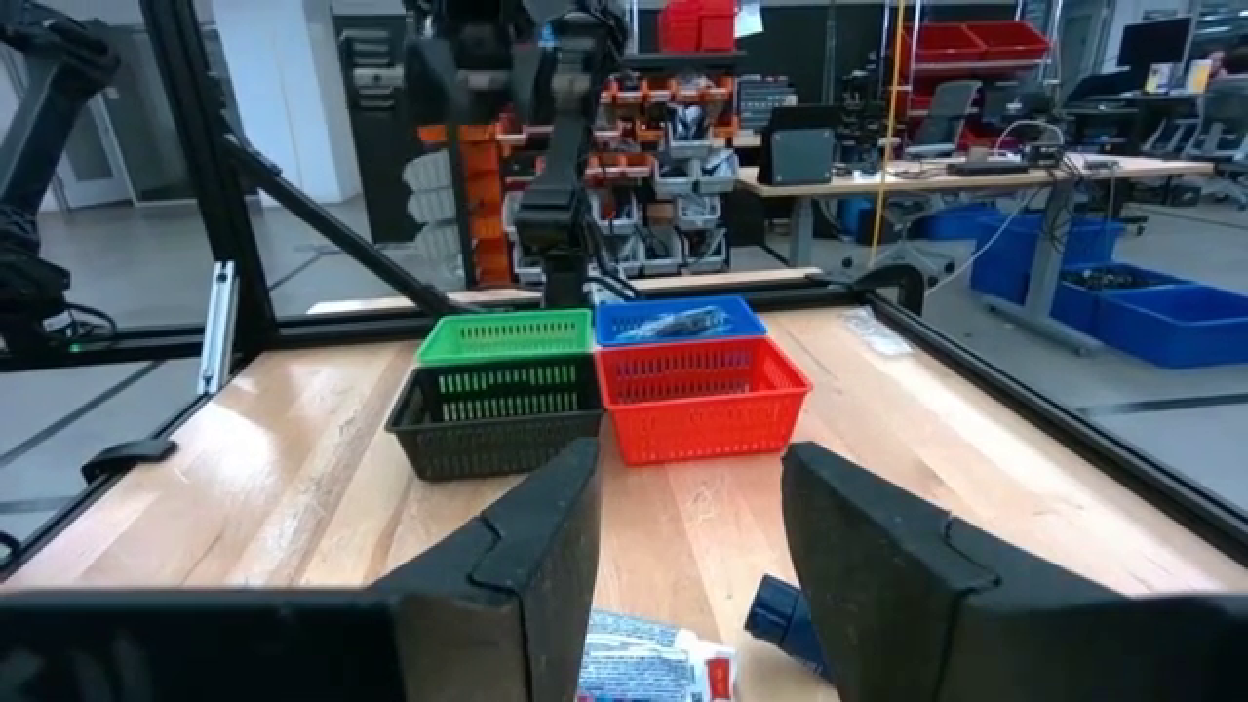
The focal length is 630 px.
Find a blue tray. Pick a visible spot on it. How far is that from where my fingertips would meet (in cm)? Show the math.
Where the fingertips would meet: pixel (690, 464), depth: about 10.9 cm
Blue tray: pixel (617, 318), depth: about 62.3 cm
Ahead = object depth - fingertip depth = 62.3 - 10.9 = 51.4 cm
Right of the fingertips: about -2.2 cm
Down from the fingertips: about -5.6 cm
Straight-line distance = sqrt(ahead^2 + right^2 + down^2) = sqrt(51.4^2 + (-2.2)^2 + (-5.6)^2) = 51.8 cm
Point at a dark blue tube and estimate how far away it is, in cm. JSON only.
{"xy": [777, 621], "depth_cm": 28.9}
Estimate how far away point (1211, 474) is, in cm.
177.2
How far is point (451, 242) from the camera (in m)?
2.756
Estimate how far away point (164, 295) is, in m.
3.060
